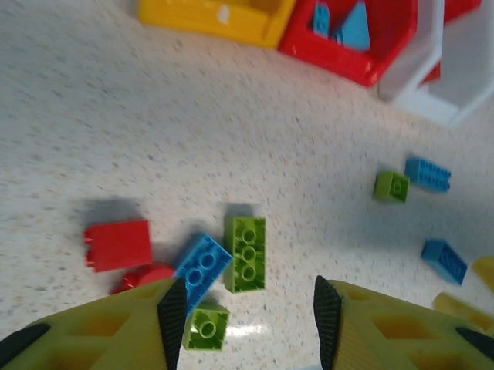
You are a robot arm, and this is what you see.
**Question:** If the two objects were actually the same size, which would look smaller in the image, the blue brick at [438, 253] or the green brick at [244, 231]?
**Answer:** the blue brick

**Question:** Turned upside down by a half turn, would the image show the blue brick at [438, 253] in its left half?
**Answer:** yes

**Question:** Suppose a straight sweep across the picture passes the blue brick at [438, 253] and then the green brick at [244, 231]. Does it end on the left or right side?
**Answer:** left

